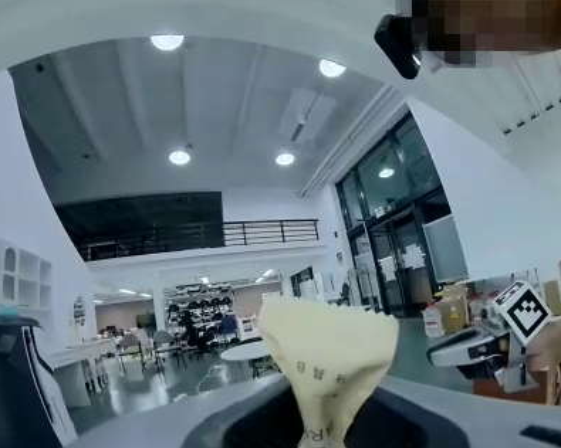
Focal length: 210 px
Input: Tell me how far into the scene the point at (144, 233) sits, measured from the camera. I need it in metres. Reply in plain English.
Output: 6.27 m or so.
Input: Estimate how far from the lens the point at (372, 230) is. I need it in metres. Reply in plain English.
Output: Looks like 5.54 m.
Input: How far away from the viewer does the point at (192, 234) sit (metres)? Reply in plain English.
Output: Looks like 6.71 m.
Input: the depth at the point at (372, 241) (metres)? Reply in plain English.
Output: Roughly 5.53 m from the viewpoint.
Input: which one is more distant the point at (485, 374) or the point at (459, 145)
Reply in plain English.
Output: The point at (459, 145), by depth.
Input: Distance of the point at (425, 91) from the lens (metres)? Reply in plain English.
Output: About 1.44 m.
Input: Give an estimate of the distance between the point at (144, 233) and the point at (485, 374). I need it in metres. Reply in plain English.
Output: My estimate is 7.58 m.
